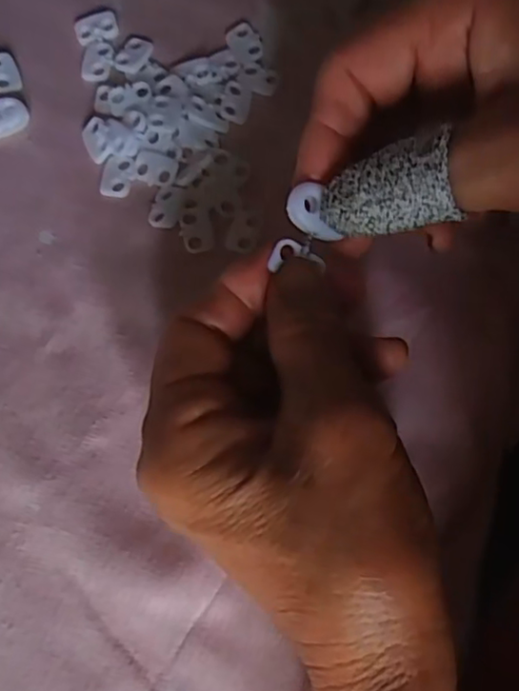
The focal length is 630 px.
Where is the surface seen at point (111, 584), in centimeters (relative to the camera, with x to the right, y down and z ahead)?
(-4.9, 8.0, 20.7)

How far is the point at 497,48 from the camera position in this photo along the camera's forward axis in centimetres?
17.6

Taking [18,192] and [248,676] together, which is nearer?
[248,676]

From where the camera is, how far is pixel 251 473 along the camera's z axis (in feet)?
0.52

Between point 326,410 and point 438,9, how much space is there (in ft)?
0.38

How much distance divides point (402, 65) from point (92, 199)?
0.439ft

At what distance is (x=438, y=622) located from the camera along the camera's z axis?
0.478 ft

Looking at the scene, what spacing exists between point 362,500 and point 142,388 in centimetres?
11.2

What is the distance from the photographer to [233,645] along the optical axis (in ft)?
0.66

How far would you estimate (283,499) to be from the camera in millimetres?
153

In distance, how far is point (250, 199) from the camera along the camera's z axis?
0.26 m

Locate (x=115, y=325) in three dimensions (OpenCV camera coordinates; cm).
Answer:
(-5.4, -0.7, 24.2)

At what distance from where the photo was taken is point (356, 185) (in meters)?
0.19

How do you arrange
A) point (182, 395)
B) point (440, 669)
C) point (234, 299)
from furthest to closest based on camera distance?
point (234, 299) → point (182, 395) → point (440, 669)

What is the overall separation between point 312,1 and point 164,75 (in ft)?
0.25

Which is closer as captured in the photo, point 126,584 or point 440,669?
point 440,669

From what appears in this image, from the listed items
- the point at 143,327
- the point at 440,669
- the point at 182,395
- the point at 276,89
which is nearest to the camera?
the point at 440,669

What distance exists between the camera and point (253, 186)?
25.9 centimetres

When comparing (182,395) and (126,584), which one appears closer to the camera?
(182,395)

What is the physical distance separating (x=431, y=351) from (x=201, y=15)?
0.594ft

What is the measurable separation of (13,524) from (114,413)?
5.1 cm

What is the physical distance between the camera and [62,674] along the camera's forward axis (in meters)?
0.20

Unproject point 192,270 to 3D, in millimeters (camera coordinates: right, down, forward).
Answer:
(-25, -28, 248)
